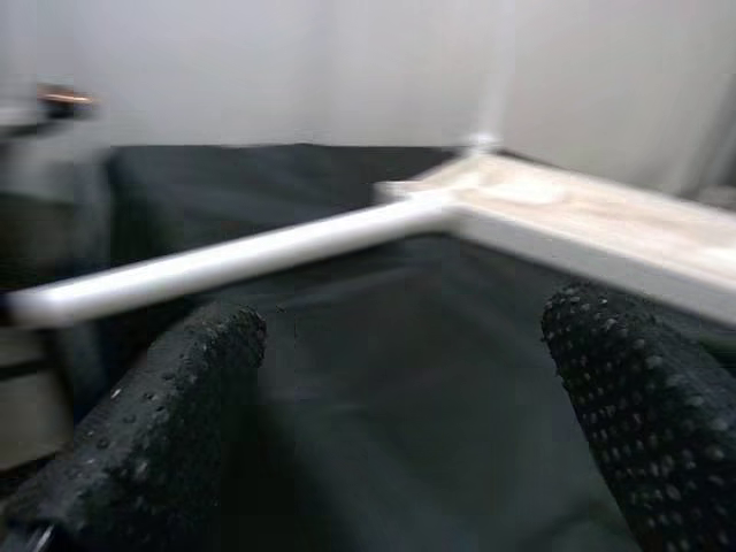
1. How far is the spot at pixel (x=178, y=445) from me, looking through this camera (cm)? Leave out the unit.
6.2
2. Tell which is farther away: the spot at pixel (x=577, y=400) or the spot at pixel (x=130, y=527).
spot at pixel (x=577, y=400)
3. Is the gap between the camera and the spot at pixel (x=592, y=275) smaller than 26cm? (Y/N)
N
4. How far away from the viewer does the spot at pixel (x=323, y=366) sit (cm)? Leave out the unit.
30.7
